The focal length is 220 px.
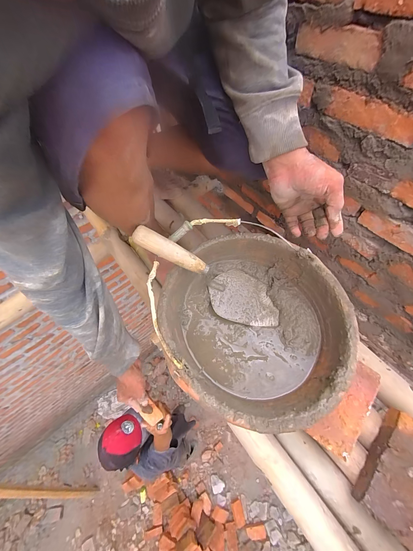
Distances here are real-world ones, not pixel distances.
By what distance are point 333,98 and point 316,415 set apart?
0.484m

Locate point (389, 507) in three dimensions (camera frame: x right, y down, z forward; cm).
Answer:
(26.3, 33.4, 31.5)

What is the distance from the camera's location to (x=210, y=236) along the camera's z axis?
2.208ft

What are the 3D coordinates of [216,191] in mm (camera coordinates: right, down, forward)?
(41, -343, 895)

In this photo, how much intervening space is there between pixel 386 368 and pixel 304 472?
0.249m

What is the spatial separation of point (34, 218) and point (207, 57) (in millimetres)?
335

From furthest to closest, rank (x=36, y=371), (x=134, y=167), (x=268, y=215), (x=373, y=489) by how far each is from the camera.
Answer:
1. (x=36, y=371)
2. (x=268, y=215)
3. (x=373, y=489)
4. (x=134, y=167)

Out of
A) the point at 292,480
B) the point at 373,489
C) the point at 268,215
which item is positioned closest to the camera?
the point at 373,489

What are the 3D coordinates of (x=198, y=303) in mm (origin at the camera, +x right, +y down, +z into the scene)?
(-14, 49, 385)

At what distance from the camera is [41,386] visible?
165.0cm

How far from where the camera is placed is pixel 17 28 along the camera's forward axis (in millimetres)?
113

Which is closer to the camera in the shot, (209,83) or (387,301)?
(209,83)

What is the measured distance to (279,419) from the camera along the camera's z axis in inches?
9.86

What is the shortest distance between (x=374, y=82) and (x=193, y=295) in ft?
1.384

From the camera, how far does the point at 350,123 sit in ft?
1.230

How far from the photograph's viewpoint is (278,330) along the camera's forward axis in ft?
1.187

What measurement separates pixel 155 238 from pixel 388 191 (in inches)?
16.19

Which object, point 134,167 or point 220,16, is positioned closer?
point 134,167

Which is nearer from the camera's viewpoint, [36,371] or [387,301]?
[387,301]

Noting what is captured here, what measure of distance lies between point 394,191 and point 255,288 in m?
0.291

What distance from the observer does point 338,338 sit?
0.300 meters

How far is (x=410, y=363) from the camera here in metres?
0.533

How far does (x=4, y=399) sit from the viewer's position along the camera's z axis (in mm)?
1494
